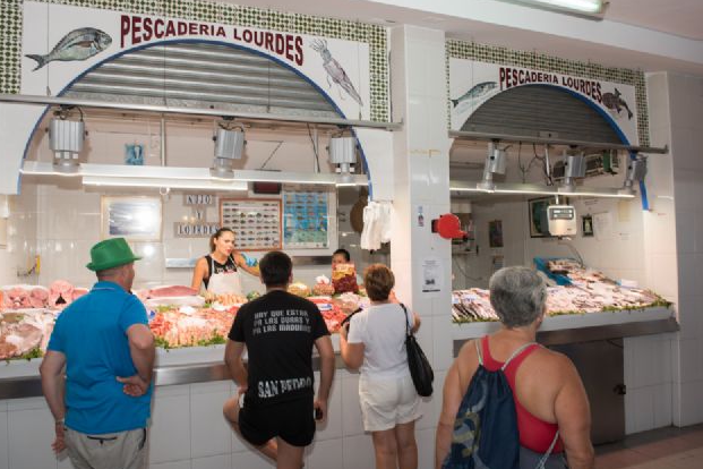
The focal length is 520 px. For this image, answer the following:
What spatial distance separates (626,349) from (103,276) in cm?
530

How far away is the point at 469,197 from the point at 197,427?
7557 millimetres

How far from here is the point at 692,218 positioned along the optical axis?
19.9ft

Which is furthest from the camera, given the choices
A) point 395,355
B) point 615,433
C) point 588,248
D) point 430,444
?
point 588,248

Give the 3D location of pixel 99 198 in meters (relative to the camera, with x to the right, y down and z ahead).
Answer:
(-3.41, -0.48, 7.03)

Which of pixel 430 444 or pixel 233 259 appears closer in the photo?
pixel 430 444

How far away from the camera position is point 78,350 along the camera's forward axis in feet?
9.35

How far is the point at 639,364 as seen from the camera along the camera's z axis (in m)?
5.75

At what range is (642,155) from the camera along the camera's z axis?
19.8ft

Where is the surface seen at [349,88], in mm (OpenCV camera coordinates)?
(-20, -1288, 4620)

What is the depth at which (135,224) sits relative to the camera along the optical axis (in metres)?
7.14

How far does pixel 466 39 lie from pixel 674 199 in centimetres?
310

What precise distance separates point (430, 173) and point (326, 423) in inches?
91.1

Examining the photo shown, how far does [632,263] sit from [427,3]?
4.25 metres

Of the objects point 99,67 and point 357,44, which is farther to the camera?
point 357,44

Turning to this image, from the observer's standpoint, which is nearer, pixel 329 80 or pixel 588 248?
pixel 329 80

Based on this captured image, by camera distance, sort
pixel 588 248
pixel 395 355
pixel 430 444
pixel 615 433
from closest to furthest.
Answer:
pixel 395 355
pixel 430 444
pixel 615 433
pixel 588 248

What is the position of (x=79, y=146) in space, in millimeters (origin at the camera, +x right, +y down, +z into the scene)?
(-1973, -637, 3780)

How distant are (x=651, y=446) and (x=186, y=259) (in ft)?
19.7

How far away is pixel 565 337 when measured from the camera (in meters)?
5.19

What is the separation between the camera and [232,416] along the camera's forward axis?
11.5ft

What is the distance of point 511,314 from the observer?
7.37 ft

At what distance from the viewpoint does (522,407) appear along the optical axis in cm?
211
